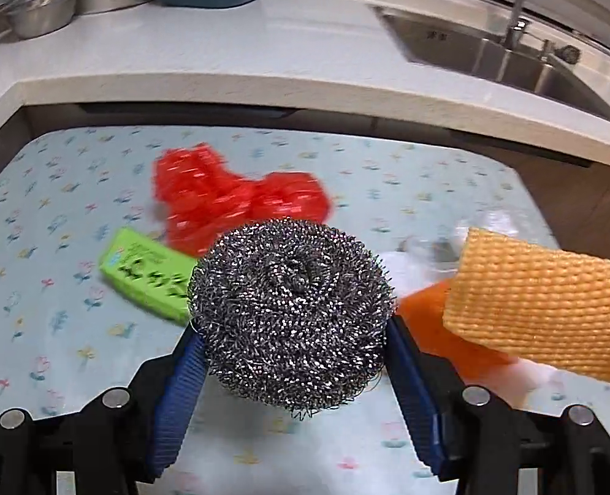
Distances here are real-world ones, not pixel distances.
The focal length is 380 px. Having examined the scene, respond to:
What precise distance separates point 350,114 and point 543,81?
0.732 metres

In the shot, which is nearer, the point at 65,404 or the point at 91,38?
the point at 65,404

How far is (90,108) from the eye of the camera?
421mm

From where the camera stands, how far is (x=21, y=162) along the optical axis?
0.375 metres

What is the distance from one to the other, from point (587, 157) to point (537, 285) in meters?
0.507

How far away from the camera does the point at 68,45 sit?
0.459 metres

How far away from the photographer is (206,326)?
0.360 ft

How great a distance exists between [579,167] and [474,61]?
0.472 m

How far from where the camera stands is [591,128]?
0.480 meters

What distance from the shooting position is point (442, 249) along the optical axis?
0.336 m

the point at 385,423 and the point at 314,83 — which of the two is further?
the point at 314,83

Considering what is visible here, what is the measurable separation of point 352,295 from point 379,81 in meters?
0.387

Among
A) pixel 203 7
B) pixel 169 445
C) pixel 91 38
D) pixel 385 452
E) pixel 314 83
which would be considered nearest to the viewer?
pixel 169 445

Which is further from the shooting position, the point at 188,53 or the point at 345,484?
the point at 188,53

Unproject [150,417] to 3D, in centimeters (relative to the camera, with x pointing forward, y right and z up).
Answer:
(7.0, -3.2, -3.7)

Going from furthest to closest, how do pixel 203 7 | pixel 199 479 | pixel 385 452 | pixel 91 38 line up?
pixel 203 7 > pixel 91 38 > pixel 385 452 > pixel 199 479

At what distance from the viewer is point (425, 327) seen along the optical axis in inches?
9.47

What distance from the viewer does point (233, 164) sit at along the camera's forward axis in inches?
15.61

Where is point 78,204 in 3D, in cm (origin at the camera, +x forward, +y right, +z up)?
(33.5, -23.2, 4.1)

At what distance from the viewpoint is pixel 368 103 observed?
0.432 m

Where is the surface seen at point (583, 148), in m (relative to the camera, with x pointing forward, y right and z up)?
(0.469, 0.450, 0.150)

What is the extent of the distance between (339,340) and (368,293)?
0.85 inches

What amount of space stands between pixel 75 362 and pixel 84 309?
0.154ft
